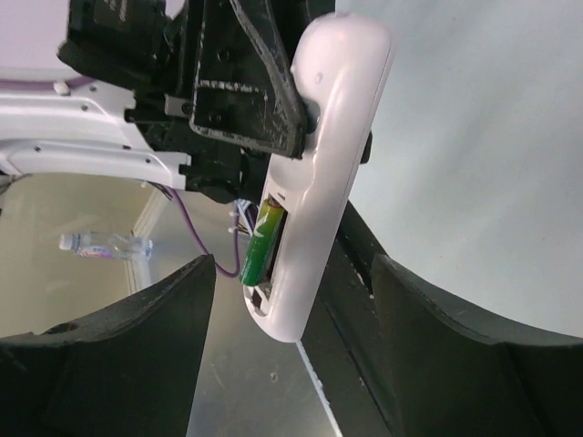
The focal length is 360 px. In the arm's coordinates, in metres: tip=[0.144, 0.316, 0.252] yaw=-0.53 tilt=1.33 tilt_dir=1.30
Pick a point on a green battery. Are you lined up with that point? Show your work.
Green battery: pixel (264, 238)
Where the gripper would land, going straight down: (296, 261)
Error right in the image ≈ -0.012 m
Error up in the image ≈ 0.011 m
Image right, in the arm's axes = (cos(yaw), sin(yaw)) = (cos(-0.53), sin(-0.53)) = (0.863, -0.506)
Image up, in the arm's axes = (-sin(yaw), cos(yaw)) = (0.506, 0.863)
Move = error right · image right + error up · image up = -0.012 · (0.863, -0.506) + 0.011 · (0.506, 0.863) = (-0.005, 0.016) m
New position = tip + move = (0.144, 0.316) + (-0.005, 0.016) = (0.139, 0.332) m
Length of the move = √((-0.005)² + 0.016²) = 0.017 m
Lined up (within 0.02 m)? 0.017 < 0.02, so yes
